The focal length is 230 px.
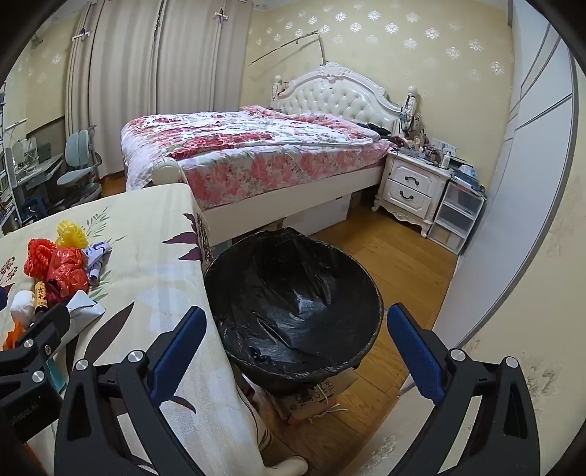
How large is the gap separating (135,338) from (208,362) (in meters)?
0.073

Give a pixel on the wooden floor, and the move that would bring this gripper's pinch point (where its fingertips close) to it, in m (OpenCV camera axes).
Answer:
(402, 263), offset (0.678, 0.073, 1.189)

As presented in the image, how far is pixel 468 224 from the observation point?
133.7 cm

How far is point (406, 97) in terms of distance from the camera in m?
1.581

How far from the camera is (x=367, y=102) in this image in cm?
179.6

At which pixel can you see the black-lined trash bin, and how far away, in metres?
[293,311], 0.397 metres

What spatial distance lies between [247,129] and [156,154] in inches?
21.66

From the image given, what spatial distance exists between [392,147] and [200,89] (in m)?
2.511

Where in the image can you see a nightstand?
(410, 186)

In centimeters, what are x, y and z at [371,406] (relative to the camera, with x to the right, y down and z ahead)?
(27.0, 57.2, 61.9)

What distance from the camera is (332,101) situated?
2.025 meters

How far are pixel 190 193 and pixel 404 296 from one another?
1.113 m

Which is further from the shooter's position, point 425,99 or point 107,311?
point 425,99

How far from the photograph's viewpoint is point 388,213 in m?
1.865

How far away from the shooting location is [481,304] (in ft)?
1.382

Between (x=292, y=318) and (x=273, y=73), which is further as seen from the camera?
(x=273, y=73)

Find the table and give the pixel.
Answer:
[147,256]

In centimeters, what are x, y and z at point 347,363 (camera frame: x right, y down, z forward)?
(5.7, 13.0, 22.2)

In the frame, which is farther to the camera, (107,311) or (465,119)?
(465,119)

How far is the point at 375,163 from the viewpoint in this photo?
1539mm

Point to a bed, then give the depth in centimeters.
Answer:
(256, 157), 79.9 centimeters

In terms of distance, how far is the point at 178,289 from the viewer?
0.682 ft
